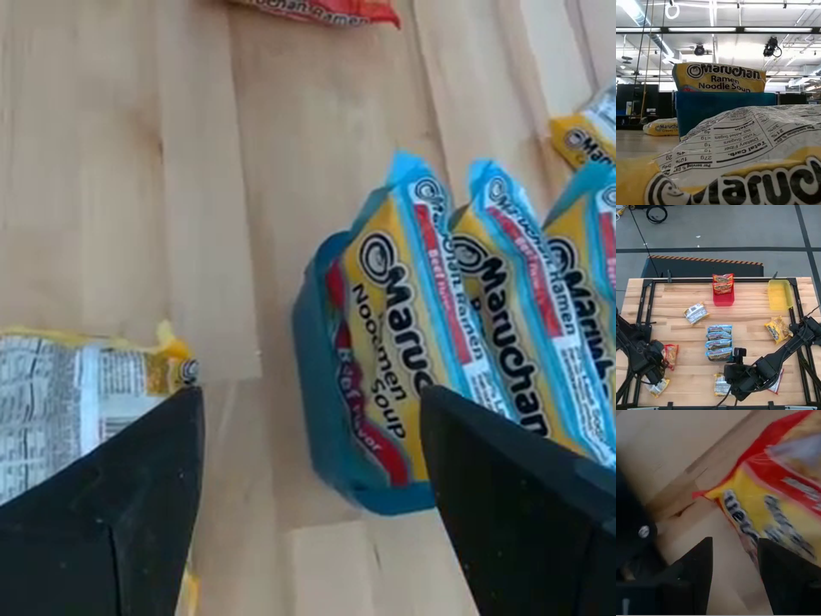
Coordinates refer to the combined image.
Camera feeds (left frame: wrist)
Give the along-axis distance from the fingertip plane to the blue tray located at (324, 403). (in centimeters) Approx. 14.2 centimeters.
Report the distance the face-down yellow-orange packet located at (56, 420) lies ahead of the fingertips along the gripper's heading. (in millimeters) About 98 millimeters along the axis.
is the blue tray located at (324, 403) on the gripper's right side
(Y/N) Y
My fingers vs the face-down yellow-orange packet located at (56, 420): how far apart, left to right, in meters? For the face-down yellow-orange packet located at (56, 420): 0.095 meters left.
